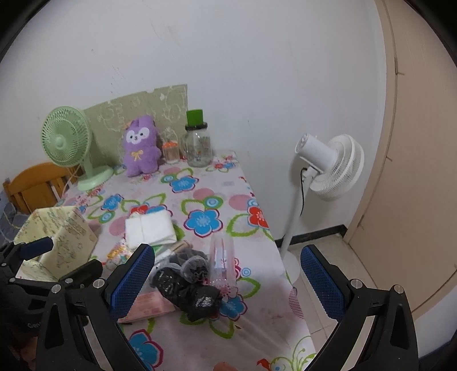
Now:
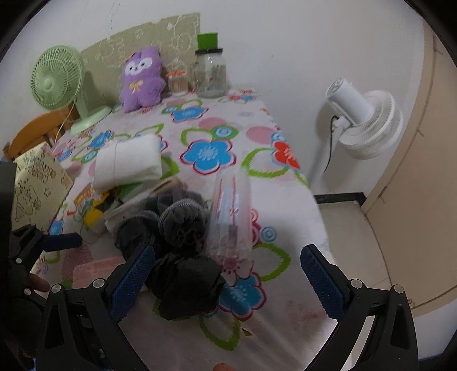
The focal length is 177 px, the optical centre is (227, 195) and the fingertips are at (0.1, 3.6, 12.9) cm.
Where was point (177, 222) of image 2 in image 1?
[192, 269]
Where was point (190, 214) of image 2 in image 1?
[199, 264]
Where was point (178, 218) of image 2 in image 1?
[193, 266]
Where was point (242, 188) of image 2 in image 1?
[228, 246]
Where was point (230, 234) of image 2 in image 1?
[222, 273]
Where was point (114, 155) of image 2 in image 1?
[141, 226]
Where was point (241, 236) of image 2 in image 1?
[229, 274]
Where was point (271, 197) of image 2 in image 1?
[247, 249]
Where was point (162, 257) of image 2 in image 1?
[186, 287]
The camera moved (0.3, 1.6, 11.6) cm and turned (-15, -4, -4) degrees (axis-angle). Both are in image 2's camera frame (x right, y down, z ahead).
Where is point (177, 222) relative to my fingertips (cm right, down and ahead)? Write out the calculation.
Match in image 1: (192, 269)
Lens distortion: too large to triangulate
Depth by eye: about 13.3 cm
Right of the camera: about -3.9 cm
Down from the camera: about 2.1 cm
Offset = (right, down, depth) - fingertips = (-3.9, 2.1, 13.3) - (0.1, 3.6, 12.9) = (-4.0, -1.5, 0.4) cm
Between the fingers? maybe
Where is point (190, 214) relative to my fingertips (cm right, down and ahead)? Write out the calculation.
Match in image 1: (199, 264)
Lens distortion: too large to triangulate
Depth by eye: about 13.6 cm
Right of the camera = (x - centre x) * depth / focal length = (190 - 227) * 13.6 / 177 = -2.8 cm
Down from the camera = (y - centre y) * depth / focal length = (214 - 195) * 13.6 / 177 = 1.5 cm
Offset = (right, down, depth) - fingertips = (-2.8, 1.5, 13.6) - (0.1, 3.6, 12.9) = (-2.9, -2.1, 0.7) cm
Between the fingers? no
